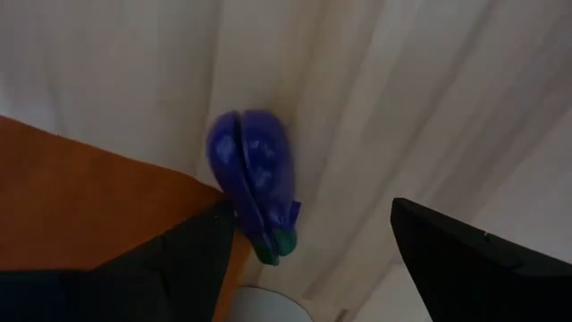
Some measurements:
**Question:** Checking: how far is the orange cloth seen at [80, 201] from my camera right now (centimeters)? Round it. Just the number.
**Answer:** 9

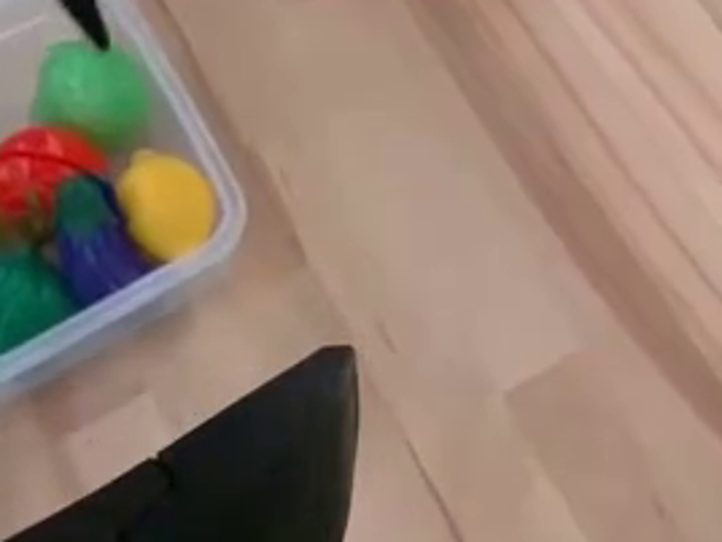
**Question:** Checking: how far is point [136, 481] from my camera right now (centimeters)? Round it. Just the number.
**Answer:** 8

